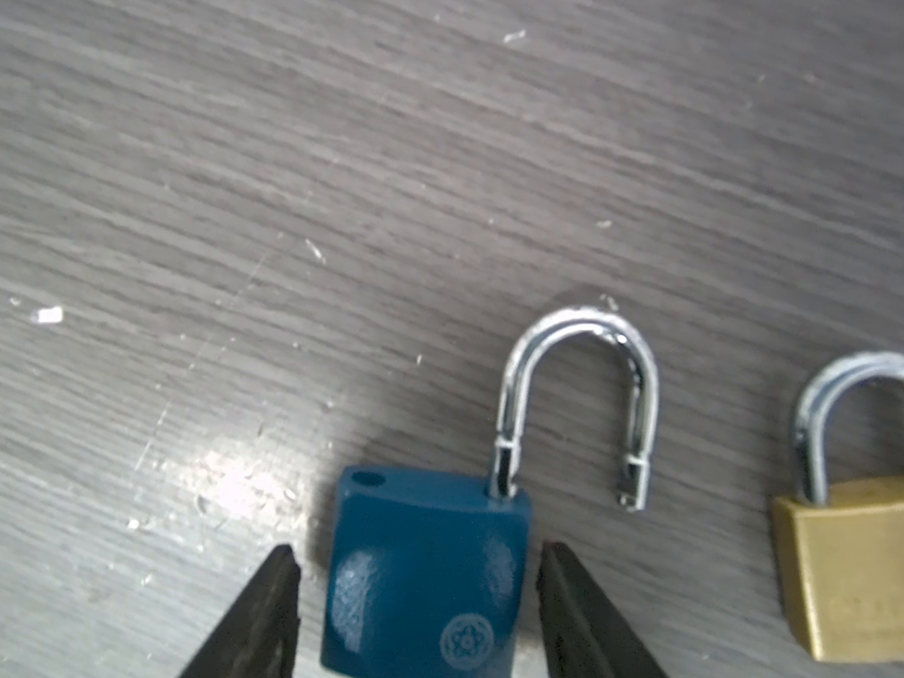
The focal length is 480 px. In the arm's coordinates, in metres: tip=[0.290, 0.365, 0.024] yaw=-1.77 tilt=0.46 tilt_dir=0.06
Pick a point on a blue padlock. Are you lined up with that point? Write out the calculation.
Blue padlock: pixel (431, 537)
Going straight down, the gripper lands at: (415, 570)
Gap right in the image ≈ 0.003 m
Gap up in the image ≈ 0.009 m
Image right, in the arm's axes = (cos(yaw), sin(yaw)) = (cos(-1.77), sin(-1.77)) = (-0.198, -0.980)
Image up, in the arm's axes = (-sin(yaw), cos(yaw)) = (0.980, -0.198)
Move = gap right × image right + gap up × image up = 0.003 × (-0.198, -0.980) + 0.009 × (0.980, -0.198) = (0.008, -0.005) m
Goal = tip + move = (0.290, 0.365) + (0.008, -0.005) = (0.298, 0.360) m
Length of the move = √(0.008² + (-0.005)²) = 0.009 m
Lined up (within 0.02 m)? 0.009 < 0.02, so yes
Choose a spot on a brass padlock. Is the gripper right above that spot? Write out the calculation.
Brass padlock: pixel (887, 547)
Going straight down, the gripper lands at: (415, 570)
Gap right in the image ≈ 0.085 m
Gap up in the image ≈ 0.007 m
Image right, in the arm's axes = (cos(yaw), sin(yaw)) = (cos(-1.77), sin(-1.77)) = (-0.198, -0.980)
Image up, in the arm's axes = (-sin(yaw), cos(yaw)) = (0.980, -0.198)
Move = gap right × image right + gap up × image up = 0.085 × (-0.198, -0.980) + 0.007 × (0.980, -0.198) = (-0.010, -0.085) m
Goal = tip + move = (0.290, 0.365) + (-0.010, -0.085) = (0.280, 0.280) m
Length of the move = √((-0.010)² + (-0.085)²) = 0.086 m
Lined up (within 0.02 m)? 0.086 ≥ 0.02, so no
